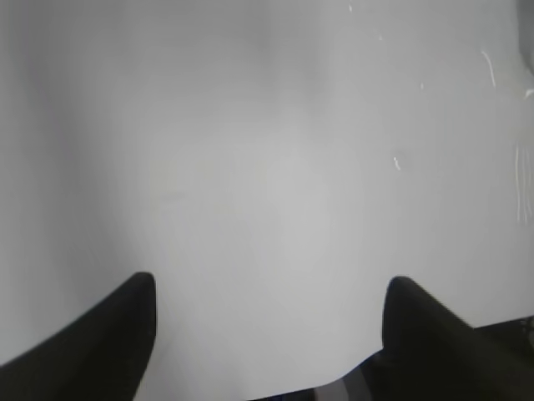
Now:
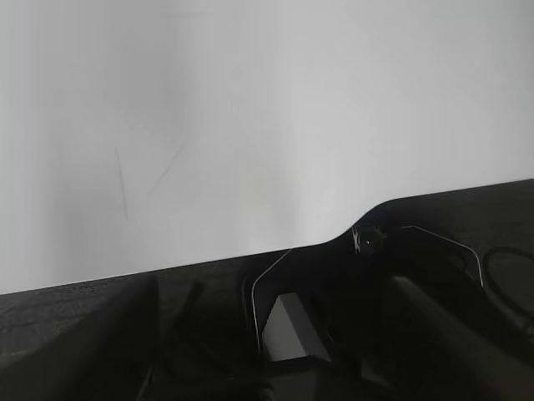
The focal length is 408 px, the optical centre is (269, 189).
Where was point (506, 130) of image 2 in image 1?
[489, 287]
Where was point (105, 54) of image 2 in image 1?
[53, 233]
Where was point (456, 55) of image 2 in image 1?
[436, 209]
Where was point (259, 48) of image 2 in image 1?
[212, 214]
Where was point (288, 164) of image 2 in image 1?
[258, 325]
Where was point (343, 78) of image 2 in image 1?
[307, 241]
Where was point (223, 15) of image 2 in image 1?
[166, 182]
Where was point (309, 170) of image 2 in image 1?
[279, 329]
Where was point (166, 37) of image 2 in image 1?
[111, 210]
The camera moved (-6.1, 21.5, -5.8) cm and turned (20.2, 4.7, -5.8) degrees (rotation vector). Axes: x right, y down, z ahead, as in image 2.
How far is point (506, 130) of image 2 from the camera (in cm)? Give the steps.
Same point in image 1: (489, 287)
Lens distortion: small
Without the rotation = (489, 287) rotated by (-20.2, -4.7, 5.8) degrees = (461, 477)
Disparity in y = 477 - 130 = 347 px
Pixels from centre = 477 - 189 = 288 px
Depth = (focal length × move down - pixels from centre × move ahead) / disparity = (408 × 21.5 - 288 × (-5.8)) / 347 = (8772 - (-1670.4)) / 347 = 10442.4 / 347 = 30.1 cm
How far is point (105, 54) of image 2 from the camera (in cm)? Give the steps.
Same point in image 1: (53, 233)
Lens distortion: small
Without the rotation = (53, 233) rotated by (-20.2, -4.7, 5.8) degrees = (-29, 369)
Disparity in y = 369 - 54 = 315 px
Pixels from centre = 369 - 189 = 180 px
Depth = (focal length × move down - pixels from centre × move ahead) / disparity = (408 × 21.5 - 180 × (-5.8)) / 315 = (8772 - (-1044)) / 315 = 9816 / 315 = 31.2 cm
